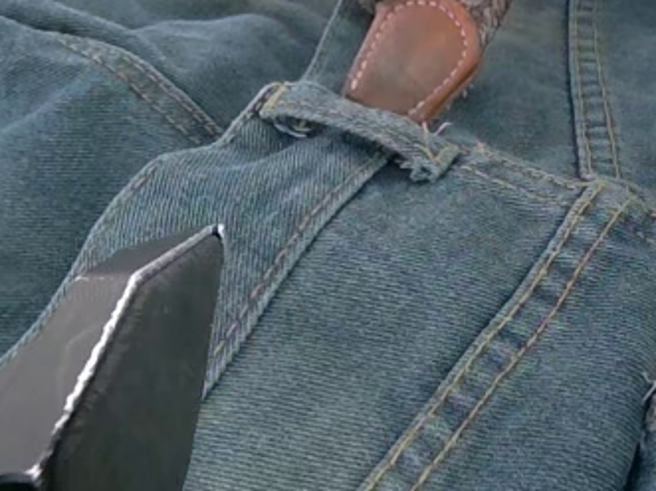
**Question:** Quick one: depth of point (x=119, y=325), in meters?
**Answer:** About 0.075 meters from the camera.

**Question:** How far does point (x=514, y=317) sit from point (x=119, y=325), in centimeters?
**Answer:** It's about 11.3 centimeters.

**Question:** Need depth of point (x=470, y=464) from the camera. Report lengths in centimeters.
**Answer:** The camera is 15.0 centimeters from point (x=470, y=464).

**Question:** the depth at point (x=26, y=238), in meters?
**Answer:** Roughly 0.209 meters.

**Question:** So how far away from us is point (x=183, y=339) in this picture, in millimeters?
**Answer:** Somewhere near 89 millimeters.

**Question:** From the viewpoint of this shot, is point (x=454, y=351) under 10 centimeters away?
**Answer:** no

